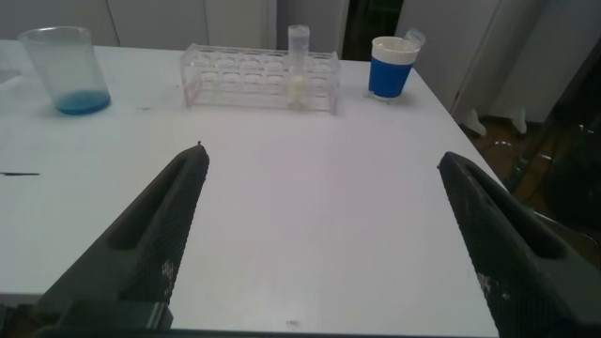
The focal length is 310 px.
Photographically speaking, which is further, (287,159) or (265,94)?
(265,94)

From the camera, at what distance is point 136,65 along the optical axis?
1.932 feet

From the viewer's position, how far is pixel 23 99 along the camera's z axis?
470mm

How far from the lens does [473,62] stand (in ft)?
4.829

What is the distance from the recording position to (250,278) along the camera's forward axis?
10.47 inches

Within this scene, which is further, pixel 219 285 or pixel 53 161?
pixel 53 161

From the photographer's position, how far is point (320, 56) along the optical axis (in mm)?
510

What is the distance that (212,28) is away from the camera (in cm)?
130.0

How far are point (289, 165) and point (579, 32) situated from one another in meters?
2.013

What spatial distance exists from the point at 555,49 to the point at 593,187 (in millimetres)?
843

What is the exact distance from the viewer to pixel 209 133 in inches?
16.83

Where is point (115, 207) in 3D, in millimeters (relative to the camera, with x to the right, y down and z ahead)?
(-191, 36, 316)

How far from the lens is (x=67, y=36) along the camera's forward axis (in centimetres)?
41.5

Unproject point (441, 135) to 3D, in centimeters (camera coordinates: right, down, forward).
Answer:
(21.8, -5.5, 46.0)

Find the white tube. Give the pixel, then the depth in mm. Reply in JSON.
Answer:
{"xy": [300, 80], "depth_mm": 462}

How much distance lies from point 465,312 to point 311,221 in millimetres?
158

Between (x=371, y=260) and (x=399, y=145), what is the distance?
0.204 metres

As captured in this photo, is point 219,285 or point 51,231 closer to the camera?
point 219,285
